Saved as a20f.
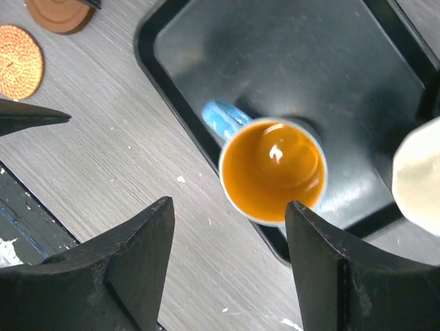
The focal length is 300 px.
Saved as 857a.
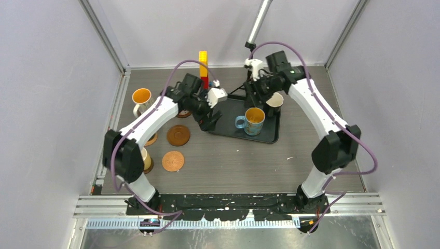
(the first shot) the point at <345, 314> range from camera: 68 mm.
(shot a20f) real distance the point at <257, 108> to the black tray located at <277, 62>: 55 mm.
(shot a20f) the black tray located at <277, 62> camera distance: 325 mm.
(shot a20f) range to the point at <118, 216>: 425 mm.
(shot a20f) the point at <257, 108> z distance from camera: 340 mm.
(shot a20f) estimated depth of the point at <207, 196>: 377 mm.
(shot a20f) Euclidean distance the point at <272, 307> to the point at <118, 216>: 244 mm.
